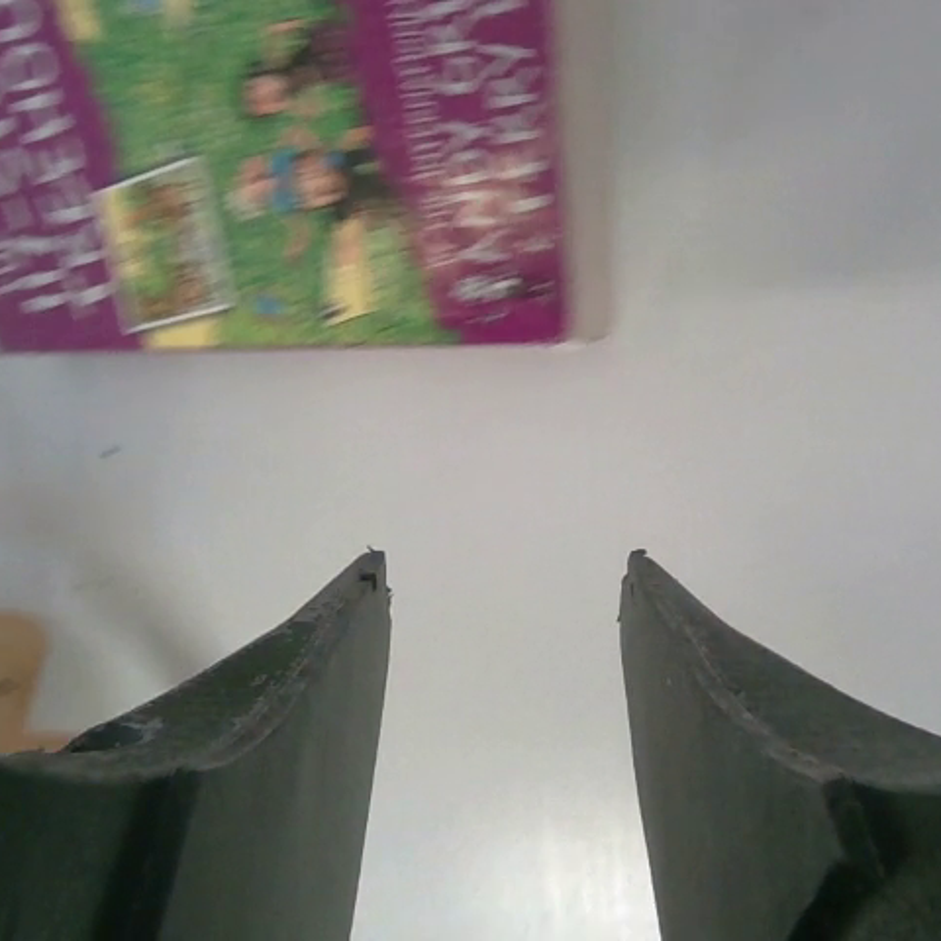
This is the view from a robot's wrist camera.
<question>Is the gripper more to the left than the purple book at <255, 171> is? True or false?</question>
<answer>False.</answer>
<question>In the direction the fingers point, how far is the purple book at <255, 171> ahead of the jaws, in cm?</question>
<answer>10.2 cm.</answer>
